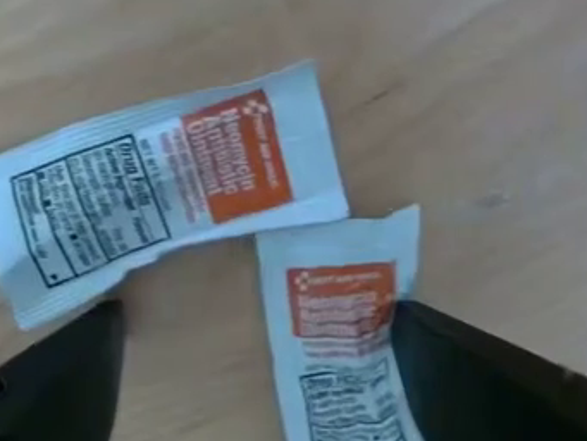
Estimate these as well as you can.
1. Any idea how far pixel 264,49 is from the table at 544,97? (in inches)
1.9
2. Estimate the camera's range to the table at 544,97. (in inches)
4.0
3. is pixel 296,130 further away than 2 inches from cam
Yes.
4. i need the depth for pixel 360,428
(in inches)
4.8
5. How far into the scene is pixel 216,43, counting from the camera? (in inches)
3.5
